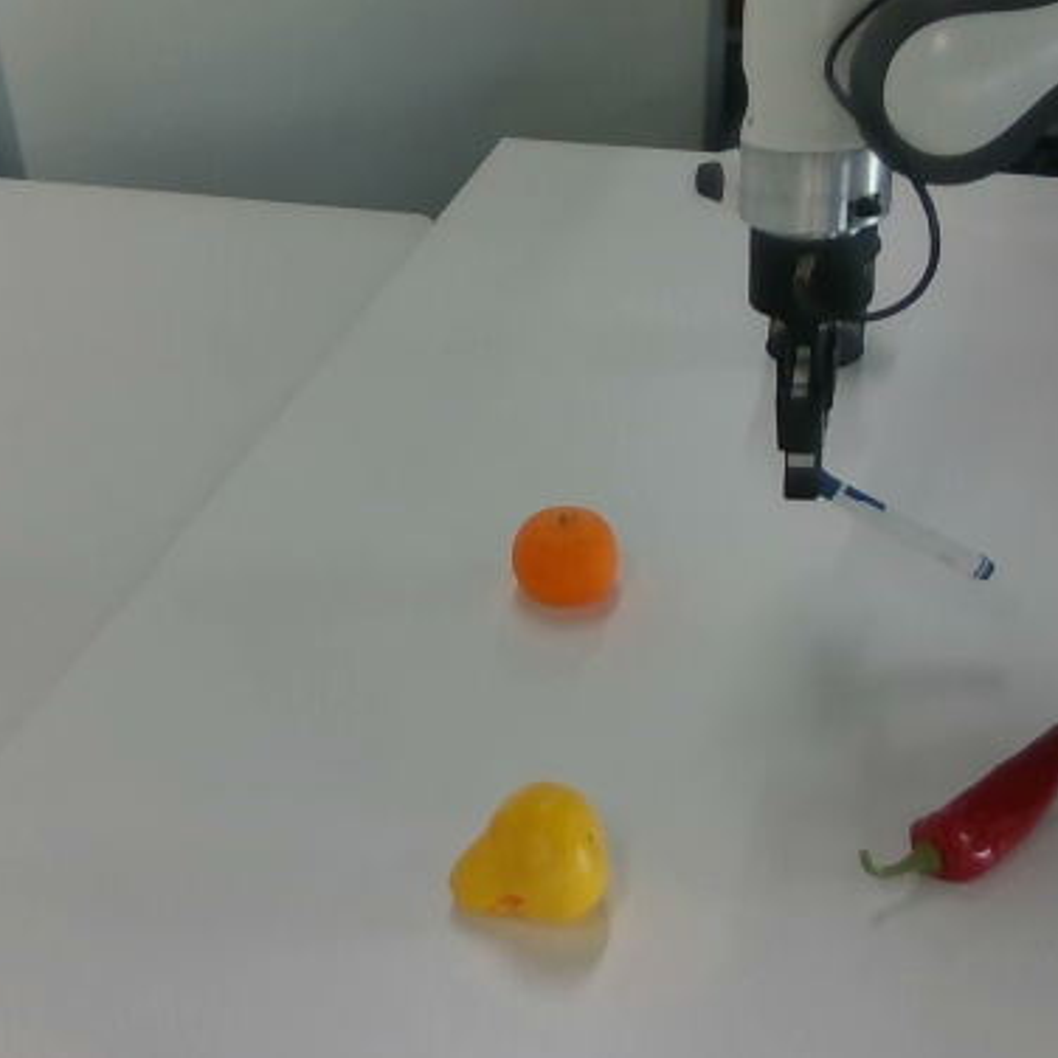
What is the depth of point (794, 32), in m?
0.935
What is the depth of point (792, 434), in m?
1.057
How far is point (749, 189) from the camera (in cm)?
100.0
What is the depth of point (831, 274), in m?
1.003
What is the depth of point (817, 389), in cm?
101.2
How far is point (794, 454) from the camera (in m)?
1.077
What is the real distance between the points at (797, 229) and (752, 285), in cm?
5.7
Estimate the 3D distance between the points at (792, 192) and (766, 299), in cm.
7.2
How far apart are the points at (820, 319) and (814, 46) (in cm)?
15.9
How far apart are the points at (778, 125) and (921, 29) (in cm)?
13.8
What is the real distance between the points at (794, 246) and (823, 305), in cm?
3.9
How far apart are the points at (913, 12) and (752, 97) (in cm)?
14.7
